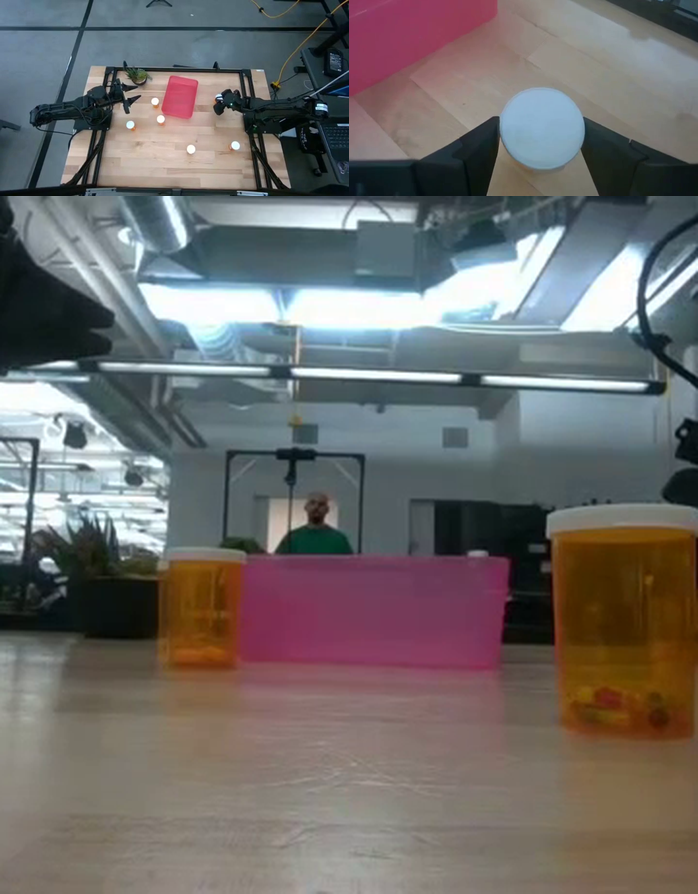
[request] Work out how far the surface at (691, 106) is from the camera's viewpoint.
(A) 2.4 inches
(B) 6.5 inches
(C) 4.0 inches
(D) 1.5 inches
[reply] (B) 6.5 inches
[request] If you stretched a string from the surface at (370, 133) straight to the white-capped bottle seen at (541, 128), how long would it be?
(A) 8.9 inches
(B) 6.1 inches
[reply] (B) 6.1 inches
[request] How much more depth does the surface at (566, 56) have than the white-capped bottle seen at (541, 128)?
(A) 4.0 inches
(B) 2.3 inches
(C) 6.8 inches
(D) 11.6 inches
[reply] (A) 4.0 inches
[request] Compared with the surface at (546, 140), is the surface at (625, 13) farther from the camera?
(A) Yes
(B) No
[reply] (A) Yes
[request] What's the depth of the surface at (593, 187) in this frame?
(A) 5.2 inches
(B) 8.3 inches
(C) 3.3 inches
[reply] (A) 5.2 inches
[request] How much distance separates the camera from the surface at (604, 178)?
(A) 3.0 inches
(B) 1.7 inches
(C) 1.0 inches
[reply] (A) 3.0 inches
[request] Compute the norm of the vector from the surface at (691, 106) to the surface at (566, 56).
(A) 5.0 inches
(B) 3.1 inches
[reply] (A) 5.0 inches
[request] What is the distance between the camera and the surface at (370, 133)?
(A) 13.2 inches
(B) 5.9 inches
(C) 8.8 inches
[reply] (B) 5.9 inches
